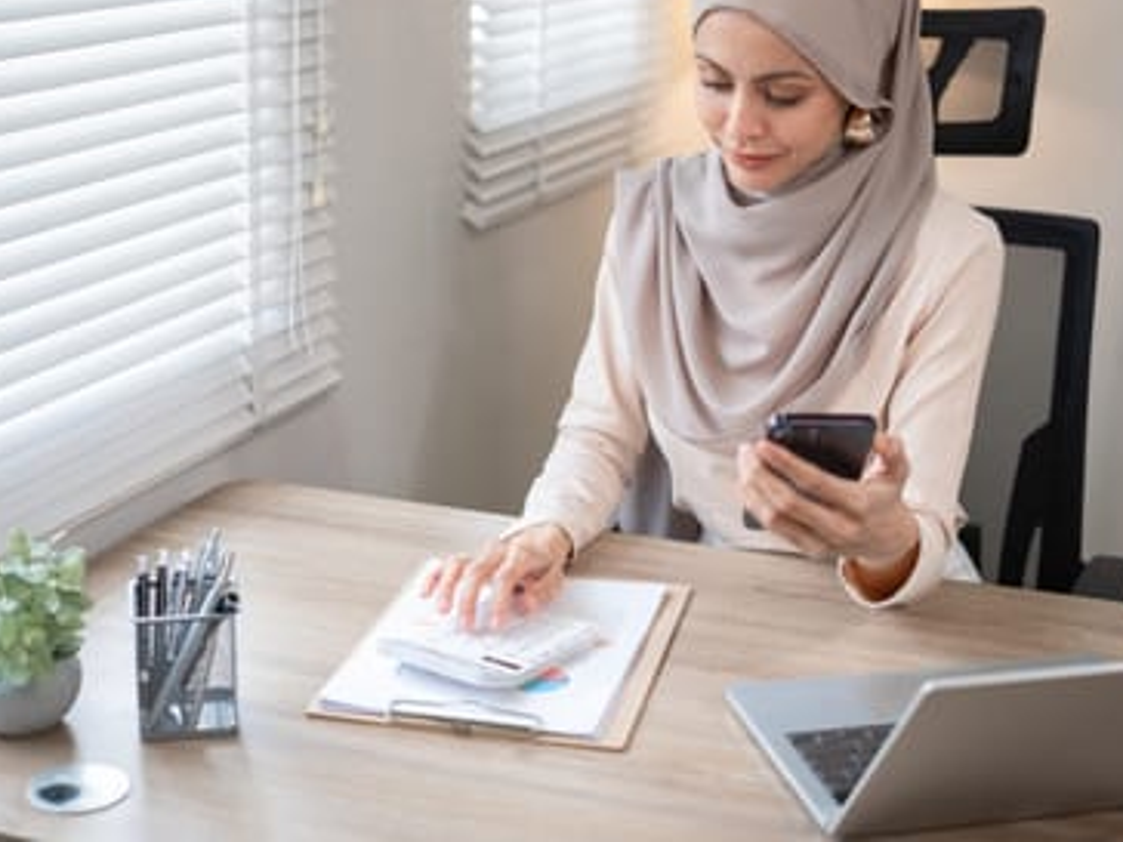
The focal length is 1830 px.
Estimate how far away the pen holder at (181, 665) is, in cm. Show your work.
Edges: (229, 590), (229, 736)
Actual size ≈ 11.4 cm
Size in the image = 736 - 590 = 146 px
Depth = focal length × actual size / size in the image = 1830 × 11.4 / 146 = 142.9 cm
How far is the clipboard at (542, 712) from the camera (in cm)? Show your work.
Edges: (306, 709), (691, 589)
Actual size ≈ 32.6 cm
Size in the image = √((691 - 306)² + (709 - 589)²) = 403 px
Depth = focal length × actual size / size in the image = 1830 × 32.6 / 403 = 148.0 cm
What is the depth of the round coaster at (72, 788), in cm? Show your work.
Edges: (26, 792), (131, 784)
Actual size ≈ 7.7 cm
Size in the image = √((131 - 26)² + (792 - 784)²) = 105 px
Depth = focal length × actual size / size in the image = 1830 × 7.7 / 105 = 134.2 cm
